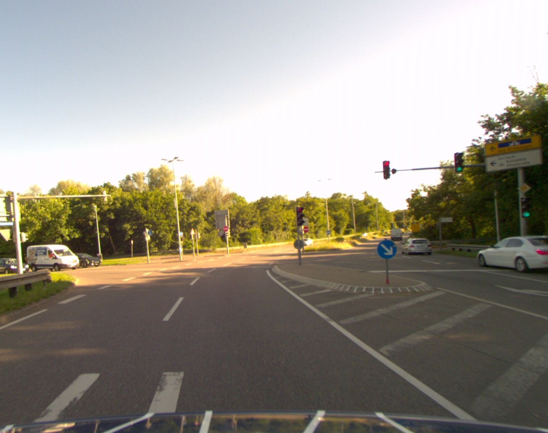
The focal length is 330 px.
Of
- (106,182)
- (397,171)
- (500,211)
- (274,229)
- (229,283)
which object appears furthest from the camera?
(274,229)

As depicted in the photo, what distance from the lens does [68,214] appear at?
47248 millimetres

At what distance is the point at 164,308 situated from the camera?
26.6ft

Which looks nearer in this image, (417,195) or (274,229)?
(417,195)

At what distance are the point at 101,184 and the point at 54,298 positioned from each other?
171 feet

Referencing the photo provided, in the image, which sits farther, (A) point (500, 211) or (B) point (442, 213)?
(B) point (442, 213)

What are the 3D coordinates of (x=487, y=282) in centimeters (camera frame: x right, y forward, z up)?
(726, 1330, -239)

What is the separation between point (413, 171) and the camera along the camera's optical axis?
73.2 ft

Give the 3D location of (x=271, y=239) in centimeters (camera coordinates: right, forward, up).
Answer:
(-142, 7588, -527)

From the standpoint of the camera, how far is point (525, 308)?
8.69 m

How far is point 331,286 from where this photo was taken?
11372 millimetres

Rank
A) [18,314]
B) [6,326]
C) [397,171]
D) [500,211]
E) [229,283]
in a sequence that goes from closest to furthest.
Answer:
[6,326] → [18,314] → [229,283] → [397,171] → [500,211]

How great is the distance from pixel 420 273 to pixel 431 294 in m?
6.47

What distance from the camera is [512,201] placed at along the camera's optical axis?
2539cm

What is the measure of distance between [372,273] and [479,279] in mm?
3991

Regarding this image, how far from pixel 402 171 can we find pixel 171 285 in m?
16.1

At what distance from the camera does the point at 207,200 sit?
7394 cm

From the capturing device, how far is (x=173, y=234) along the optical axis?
55.7m

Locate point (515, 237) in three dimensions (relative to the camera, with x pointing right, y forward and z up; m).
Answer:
(17.80, 29.54, -1.77)

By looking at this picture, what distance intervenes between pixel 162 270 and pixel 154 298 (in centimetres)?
1192

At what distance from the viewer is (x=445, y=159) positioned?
45410 mm

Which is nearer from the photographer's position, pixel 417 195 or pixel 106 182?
pixel 106 182

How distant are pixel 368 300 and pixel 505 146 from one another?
16299 mm
